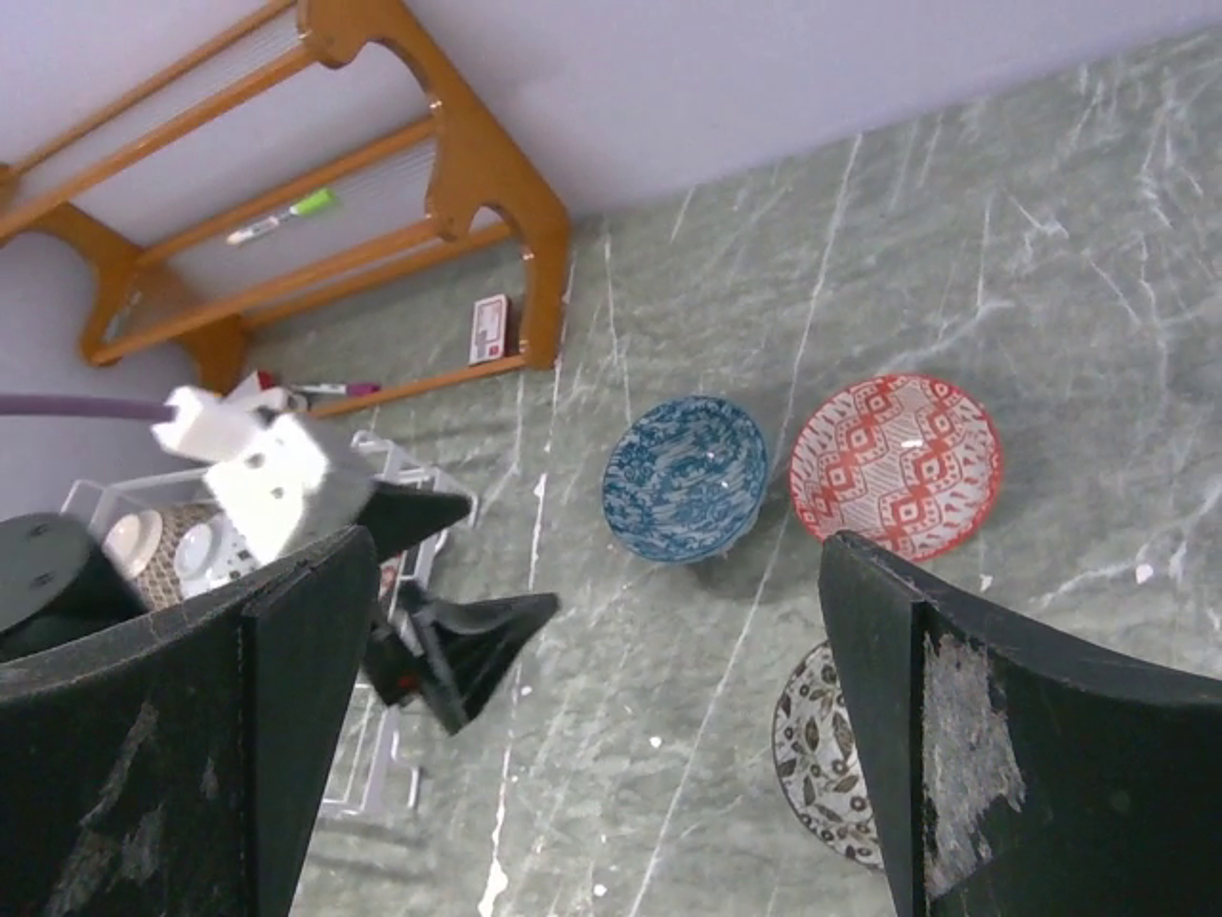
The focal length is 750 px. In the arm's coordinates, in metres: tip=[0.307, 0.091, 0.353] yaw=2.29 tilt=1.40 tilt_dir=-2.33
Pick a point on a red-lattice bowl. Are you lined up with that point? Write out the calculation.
Red-lattice bowl: at (898, 459)
Going straight down, the gripper lands at: (915, 741)
Error right in the image ≈ 0.020 m, ignoring height (the point only appears left of the landing spot because of the viewpoint)
Error up in the image ≈ 0.167 m
Image right, in the arm's axes = (cos(yaw), sin(yaw)) = (cos(2.29), sin(2.29)) = (-0.659, 0.752)
Image up, in the arm's axes = (-sin(yaw), cos(yaw)) = (-0.752, -0.659)
Move = error right × image right + error up × image up = 0.020 × (-0.659, 0.752) + 0.167 × (-0.752, -0.659) = (-0.139, -0.095) m
Goal = tip + move = (0.307, 0.091) + (-0.139, -0.095) = (0.168, -0.004) m
Length of the move = √((-0.139)² + (-0.095)²) = 0.168 m
Lined up (within 0.02 m)? 0.168 ≥ 0.02, so no
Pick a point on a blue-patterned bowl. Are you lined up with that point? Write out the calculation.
Blue-patterned bowl: at (684, 478)
Going straight down, the gripper lands at: (915, 741)
Error right in the image ≈ -0.127 m
Error up in the image ≈ 0.186 m
Image right, in the arm's axes = (cos(yaw), sin(yaw)) = (cos(2.29), sin(2.29)) = (-0.659, 0.752)
Image up, in the arm's axes = (-sin(yaw), cos(yaw)) = (-0.752, -0.659)
Move = error right × image right + error up × image up = -0.127 × (-0.659, 0.752) + 0.186 × (-0.752, -0.659) = (-0.056, -0.218) m
Goal = tip + move = (0.307, 0.091) + (-0.056, -0.218) = (0.251, -0.127) m
Length of the move = √((-0.056)² + (-0.218)²) = 0.225 m
Lined up (within 0.02 m)? 0.225 ≥ 0.02, so no
